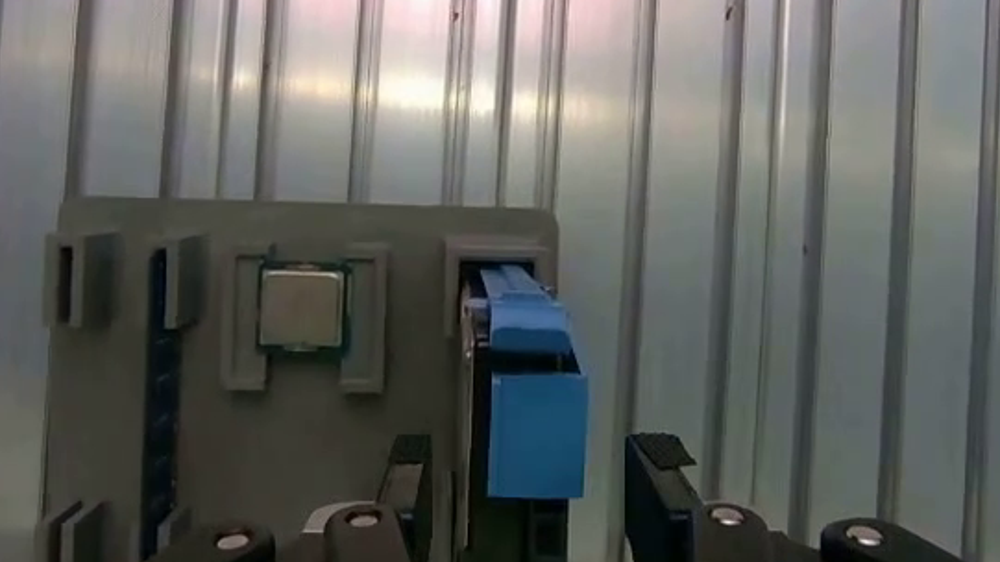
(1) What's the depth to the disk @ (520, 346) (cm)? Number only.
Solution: 15.4
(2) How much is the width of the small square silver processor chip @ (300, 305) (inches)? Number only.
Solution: 1.3
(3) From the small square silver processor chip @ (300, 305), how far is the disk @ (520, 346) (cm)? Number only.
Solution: 15.9
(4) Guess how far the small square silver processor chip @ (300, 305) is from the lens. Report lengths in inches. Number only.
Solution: 11.4
